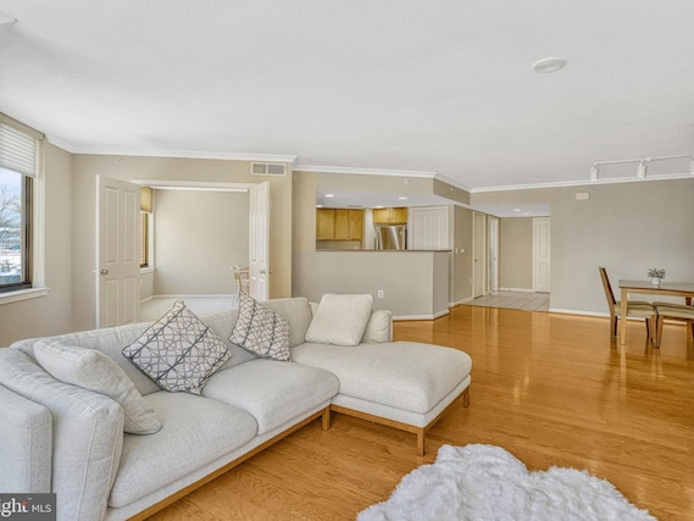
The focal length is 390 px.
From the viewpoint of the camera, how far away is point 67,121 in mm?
3886

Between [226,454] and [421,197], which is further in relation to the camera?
[421,197]

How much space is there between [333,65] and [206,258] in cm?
661

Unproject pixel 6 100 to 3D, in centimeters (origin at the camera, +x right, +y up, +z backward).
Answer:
(-289, 136, -342)

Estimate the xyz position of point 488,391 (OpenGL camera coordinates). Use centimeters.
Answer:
(117, -108, -315)

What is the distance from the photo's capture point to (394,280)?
614cm

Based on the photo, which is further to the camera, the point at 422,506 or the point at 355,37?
the point at 355,37

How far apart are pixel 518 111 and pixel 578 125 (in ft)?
2.60

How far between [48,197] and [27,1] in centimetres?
289

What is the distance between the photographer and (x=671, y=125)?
140 inches

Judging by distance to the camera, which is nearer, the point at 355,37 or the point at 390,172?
the point at 355,37

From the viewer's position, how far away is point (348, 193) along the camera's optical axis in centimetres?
630

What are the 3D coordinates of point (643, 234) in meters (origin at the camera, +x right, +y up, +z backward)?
(4.76, 0.41, -6.04)

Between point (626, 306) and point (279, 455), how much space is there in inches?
178

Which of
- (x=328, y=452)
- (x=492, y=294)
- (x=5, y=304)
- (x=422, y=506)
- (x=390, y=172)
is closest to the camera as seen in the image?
(x=422, y=506)

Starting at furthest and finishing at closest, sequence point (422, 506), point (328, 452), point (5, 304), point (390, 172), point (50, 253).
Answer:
point (390, 172), point (50, 253), point (5, 304), point (328, 452), point (422, 506)

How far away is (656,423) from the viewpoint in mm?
2523

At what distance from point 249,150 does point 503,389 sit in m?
3.87

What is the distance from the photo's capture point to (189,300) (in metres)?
8.12

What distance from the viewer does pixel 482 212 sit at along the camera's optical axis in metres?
8.77

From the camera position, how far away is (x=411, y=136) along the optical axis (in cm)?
414

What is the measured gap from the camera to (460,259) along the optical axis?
7.64m

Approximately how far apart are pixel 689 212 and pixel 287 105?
20.5ft
